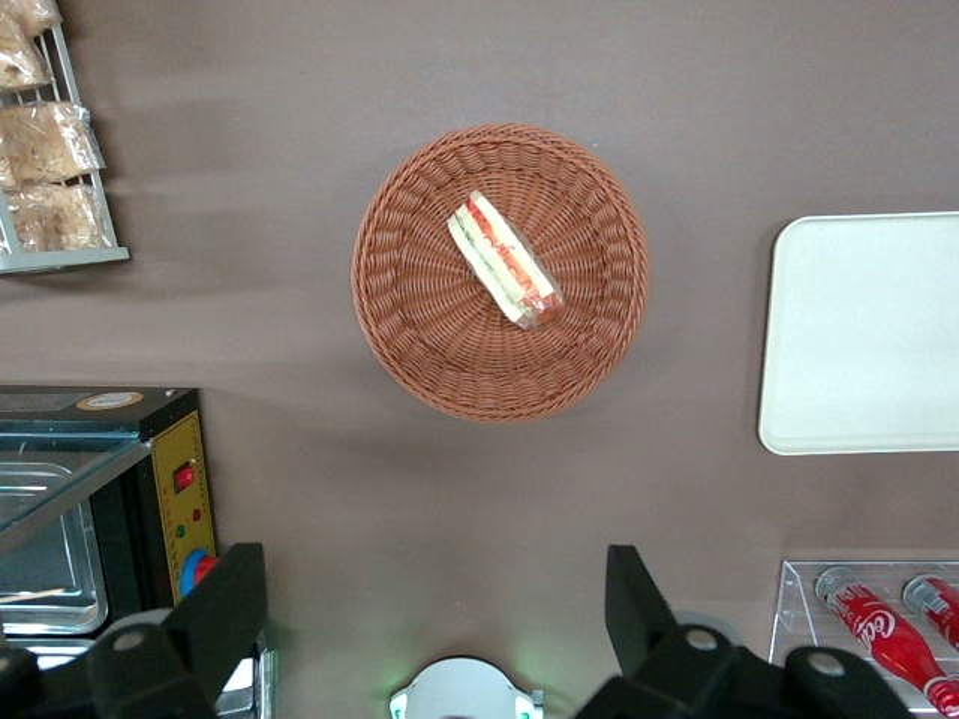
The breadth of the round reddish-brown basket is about 29.2 cm.
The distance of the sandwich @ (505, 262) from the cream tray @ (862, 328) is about 41.0 cm.
